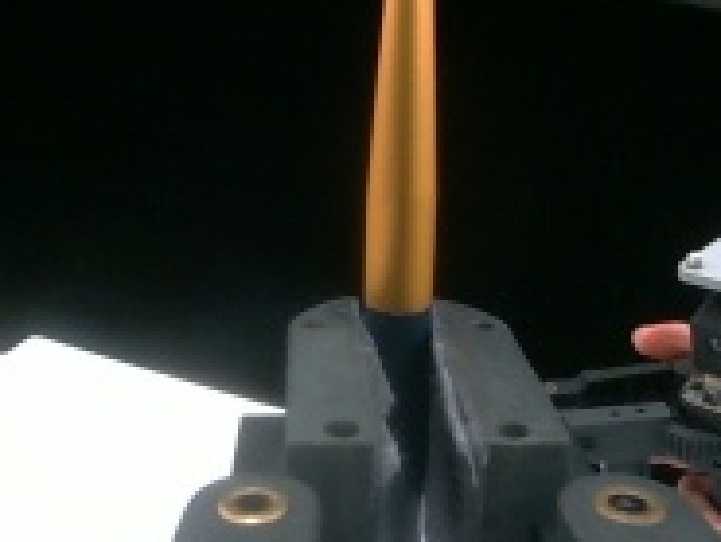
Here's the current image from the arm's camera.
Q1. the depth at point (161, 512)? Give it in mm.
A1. It's about 420mm away.

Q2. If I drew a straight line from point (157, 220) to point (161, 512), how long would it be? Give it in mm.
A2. I get 918mm.

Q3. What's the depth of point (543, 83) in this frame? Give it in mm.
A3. Around 1130mm.

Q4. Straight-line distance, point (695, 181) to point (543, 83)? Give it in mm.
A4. The distance is about 232mm.

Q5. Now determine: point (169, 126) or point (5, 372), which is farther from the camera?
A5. Farther: point (169, 126)

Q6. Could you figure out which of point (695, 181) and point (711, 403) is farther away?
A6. It would be point (695, 181).

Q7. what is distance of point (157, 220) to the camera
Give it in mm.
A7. Looks like 1290mm.

